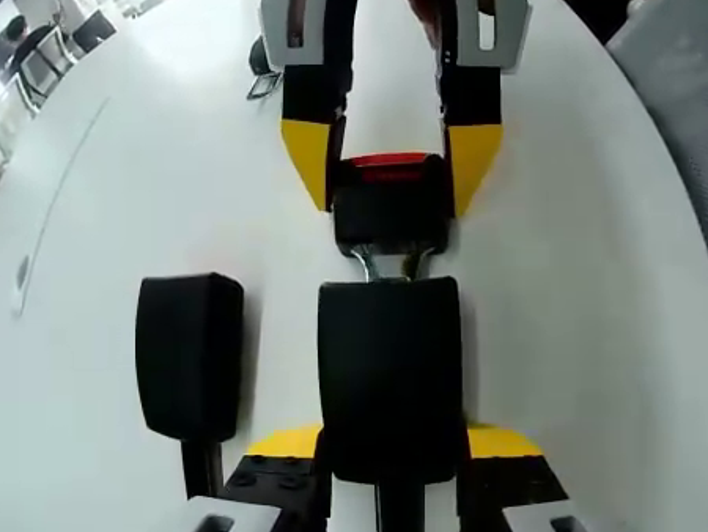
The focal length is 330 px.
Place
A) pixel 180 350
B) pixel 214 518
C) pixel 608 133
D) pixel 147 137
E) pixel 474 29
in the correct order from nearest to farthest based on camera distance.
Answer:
pixel 214 518
pixel 474 29
pixel 180 350
pixel 608 133
pixel 147 137

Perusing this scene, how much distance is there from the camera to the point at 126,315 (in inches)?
6.63

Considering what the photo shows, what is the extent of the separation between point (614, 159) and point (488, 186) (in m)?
0.087

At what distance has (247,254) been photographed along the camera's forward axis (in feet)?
0.538

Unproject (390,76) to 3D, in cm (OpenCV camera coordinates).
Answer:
(2.2, -12.4, 19.3)

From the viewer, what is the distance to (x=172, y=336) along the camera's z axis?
12.3 cm

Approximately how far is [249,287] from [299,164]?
0.063 m

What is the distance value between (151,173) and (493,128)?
22.4 cm

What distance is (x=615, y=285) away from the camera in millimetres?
121

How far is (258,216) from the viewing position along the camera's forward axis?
0.171 m

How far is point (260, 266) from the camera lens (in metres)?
0.160

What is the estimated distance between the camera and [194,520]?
5.1cm

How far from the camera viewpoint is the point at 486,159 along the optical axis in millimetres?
120

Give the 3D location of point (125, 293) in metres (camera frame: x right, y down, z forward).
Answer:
(-0.145, 0.017, 0.174)

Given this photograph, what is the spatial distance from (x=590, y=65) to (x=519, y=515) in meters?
0.281

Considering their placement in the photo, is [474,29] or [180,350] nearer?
[474,29]

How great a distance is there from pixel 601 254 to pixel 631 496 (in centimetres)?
12.2

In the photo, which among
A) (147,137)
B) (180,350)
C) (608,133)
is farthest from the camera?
(147,137)

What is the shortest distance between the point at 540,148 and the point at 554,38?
140 mm

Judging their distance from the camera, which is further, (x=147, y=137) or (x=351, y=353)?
(x=147, y=137)

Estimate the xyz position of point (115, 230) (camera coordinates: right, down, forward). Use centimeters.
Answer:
(-17.4, -2.5, 19.6)

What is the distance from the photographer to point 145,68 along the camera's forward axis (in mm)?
297
